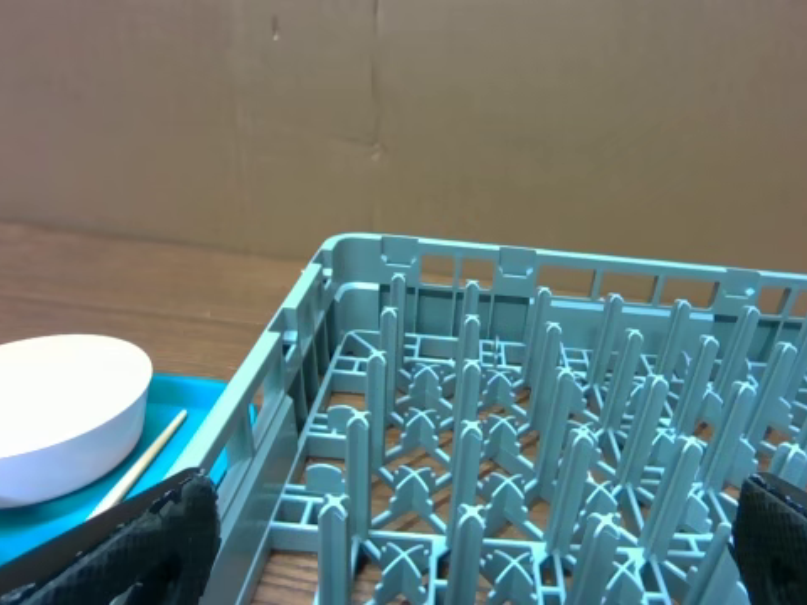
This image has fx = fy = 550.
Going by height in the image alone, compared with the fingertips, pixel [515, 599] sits lower.
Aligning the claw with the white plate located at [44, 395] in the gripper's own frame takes 10.9in to the left and 5.1in down.
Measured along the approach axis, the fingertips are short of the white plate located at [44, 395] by 8.5in.
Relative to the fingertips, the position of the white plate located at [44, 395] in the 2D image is higher.
